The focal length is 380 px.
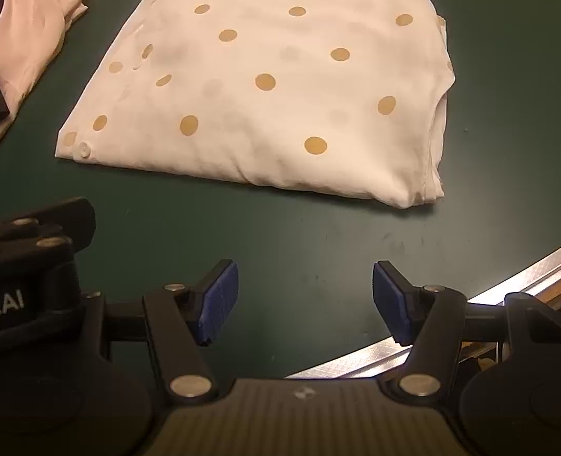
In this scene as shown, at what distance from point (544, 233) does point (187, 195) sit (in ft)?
0.732

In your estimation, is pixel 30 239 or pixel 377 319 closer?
pixel 30 239

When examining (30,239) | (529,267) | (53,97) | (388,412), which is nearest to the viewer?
(388,412)

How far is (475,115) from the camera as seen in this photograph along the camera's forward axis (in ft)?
0.747

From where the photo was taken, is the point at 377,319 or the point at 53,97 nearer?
the point at 377,319

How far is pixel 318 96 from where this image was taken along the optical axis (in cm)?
22.9

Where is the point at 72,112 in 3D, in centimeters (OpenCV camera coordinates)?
(-17.1, -9.0, 27.5)

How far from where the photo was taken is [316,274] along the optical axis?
21.4 centimetres

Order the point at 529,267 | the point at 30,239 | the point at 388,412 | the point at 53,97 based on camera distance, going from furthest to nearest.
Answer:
the point at 53,97 → the point at 529,267 → the point at 30,239 → the point at 388,412

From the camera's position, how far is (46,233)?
0.093 m

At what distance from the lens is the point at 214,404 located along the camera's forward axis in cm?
5.8

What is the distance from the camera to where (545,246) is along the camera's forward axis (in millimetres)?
194

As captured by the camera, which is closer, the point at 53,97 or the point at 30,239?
the point at 30,239

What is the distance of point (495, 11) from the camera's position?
0.832 feet

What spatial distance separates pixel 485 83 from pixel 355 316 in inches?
7.23

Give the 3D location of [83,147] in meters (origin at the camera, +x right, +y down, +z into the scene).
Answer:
(-0.145, -0.056, 0.256)

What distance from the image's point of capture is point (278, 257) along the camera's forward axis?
22.1 cm

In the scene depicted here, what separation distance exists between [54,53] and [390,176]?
0.344 m

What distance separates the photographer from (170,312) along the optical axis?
0.289 feet

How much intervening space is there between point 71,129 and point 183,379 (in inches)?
10.46

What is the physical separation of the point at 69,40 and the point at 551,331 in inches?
17.47

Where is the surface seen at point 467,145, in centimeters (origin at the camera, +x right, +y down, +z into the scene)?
(11.8, -5.1, 22.2)

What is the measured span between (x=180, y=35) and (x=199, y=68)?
0.156ft
